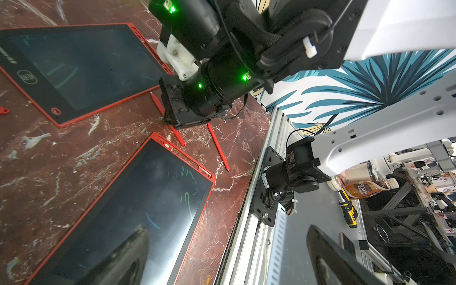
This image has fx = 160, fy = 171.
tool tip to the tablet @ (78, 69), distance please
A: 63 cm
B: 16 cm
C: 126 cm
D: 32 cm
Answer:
D
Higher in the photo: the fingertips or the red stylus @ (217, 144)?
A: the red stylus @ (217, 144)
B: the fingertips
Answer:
A
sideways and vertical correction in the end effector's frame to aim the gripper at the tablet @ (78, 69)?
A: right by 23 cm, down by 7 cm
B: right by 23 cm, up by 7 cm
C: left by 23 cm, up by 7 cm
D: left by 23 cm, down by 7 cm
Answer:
C
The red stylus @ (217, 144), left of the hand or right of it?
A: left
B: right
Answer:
A
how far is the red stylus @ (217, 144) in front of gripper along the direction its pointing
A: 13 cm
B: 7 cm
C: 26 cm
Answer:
C
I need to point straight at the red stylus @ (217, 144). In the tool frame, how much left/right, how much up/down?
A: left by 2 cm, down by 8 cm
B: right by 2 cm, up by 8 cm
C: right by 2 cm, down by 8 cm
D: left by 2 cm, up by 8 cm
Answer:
A
